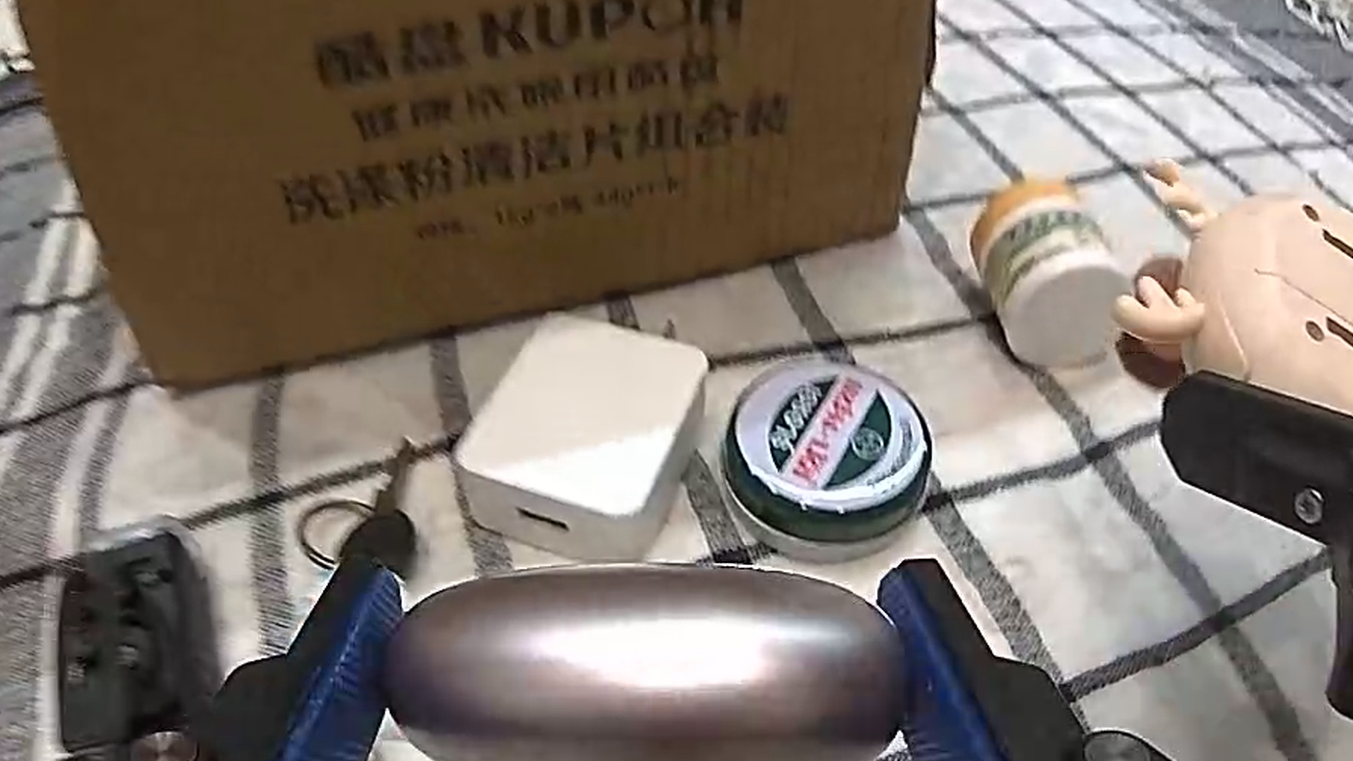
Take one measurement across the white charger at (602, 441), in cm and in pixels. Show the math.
Actual size ≈ 4.7 cm
Endpoints: (485, 401), (681, 469)
Apparent size = √((681 - 485)² + (469 - 401)²) = 207 px
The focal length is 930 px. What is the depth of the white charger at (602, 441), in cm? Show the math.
Distance = focal length · actual size / apparent size = 930 · 4.7 / 207 = 21.1 cm
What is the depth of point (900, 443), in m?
0.204
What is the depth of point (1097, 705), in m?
0.171
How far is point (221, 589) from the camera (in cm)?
19.8
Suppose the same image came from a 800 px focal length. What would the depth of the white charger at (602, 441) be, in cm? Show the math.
Distance = focal length · actual size / apparent size = 800 · 4.7 / 207 = 18.2 cm
